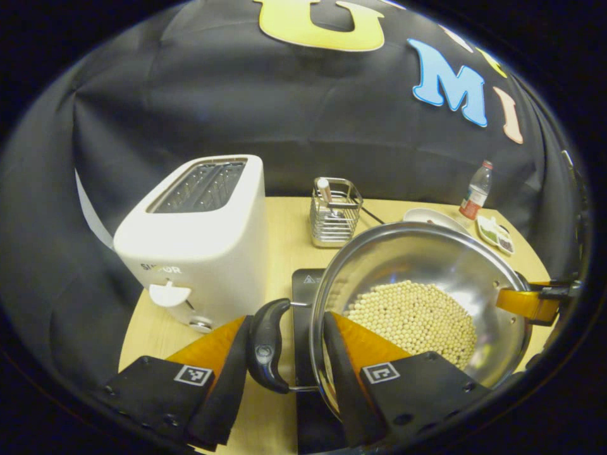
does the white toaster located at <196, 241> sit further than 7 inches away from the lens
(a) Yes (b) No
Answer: b
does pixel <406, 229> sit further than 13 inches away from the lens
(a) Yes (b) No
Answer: b
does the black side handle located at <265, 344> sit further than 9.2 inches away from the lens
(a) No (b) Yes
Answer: a
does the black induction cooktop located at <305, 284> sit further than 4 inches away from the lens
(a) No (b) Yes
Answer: b
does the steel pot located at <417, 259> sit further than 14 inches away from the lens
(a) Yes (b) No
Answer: b
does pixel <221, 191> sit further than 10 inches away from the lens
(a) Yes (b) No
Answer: b
